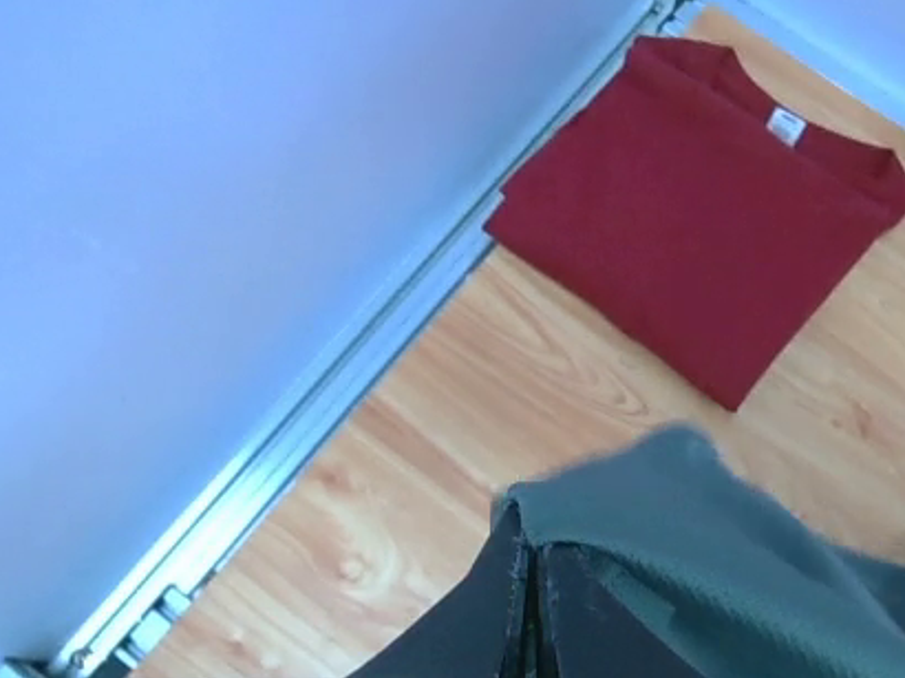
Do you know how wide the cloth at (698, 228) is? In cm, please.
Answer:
22.4 centimeters.
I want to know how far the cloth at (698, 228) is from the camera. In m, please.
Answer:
0.616 meters.
